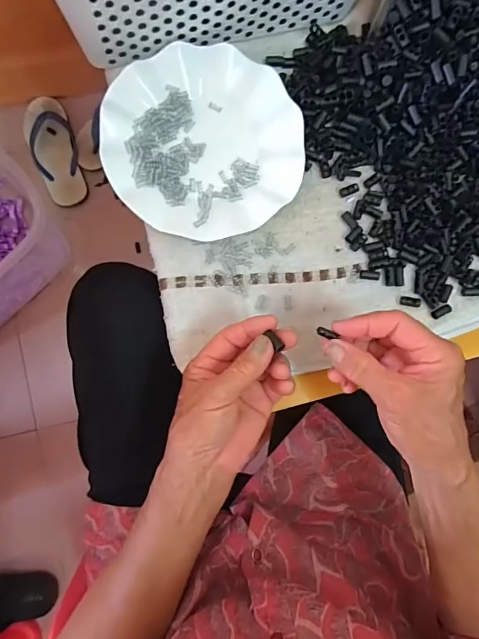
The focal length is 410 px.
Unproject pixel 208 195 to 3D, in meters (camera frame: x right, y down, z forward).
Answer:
(-0.030, -0.119, 0.389)

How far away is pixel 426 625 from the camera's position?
39.6 centimetres

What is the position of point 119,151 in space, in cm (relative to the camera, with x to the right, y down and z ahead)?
(-10.9, -15.4, 37.3)

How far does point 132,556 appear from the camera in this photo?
316 mm

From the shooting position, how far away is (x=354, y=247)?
402 mm

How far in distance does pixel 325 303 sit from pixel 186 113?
22.8cm

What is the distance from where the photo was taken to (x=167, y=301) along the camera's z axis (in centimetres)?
38.6

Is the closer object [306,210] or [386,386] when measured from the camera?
[386,386]

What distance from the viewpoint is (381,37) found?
37.0 centimetres

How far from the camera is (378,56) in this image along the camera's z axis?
0.374m

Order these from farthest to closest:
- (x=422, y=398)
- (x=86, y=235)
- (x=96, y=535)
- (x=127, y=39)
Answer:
(x=86, y=235), (x=96, y=535), (x=127, y=39), (x=422, y=398)

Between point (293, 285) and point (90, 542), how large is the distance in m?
0.329

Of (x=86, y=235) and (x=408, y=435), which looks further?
(x=86, y=235)

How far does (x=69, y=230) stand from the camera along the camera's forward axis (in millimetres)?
837

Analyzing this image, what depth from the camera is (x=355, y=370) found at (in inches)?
11.51

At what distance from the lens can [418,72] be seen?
37.5cm

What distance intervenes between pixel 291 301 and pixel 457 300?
6.54 inches

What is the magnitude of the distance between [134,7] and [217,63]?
0.088m

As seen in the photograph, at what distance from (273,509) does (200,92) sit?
429 millimetres

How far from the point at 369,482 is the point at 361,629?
17.7cm

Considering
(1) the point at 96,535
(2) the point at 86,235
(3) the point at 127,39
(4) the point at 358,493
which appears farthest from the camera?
(2) the point at 86,235

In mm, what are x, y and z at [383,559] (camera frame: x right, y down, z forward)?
(152, 253, 431)
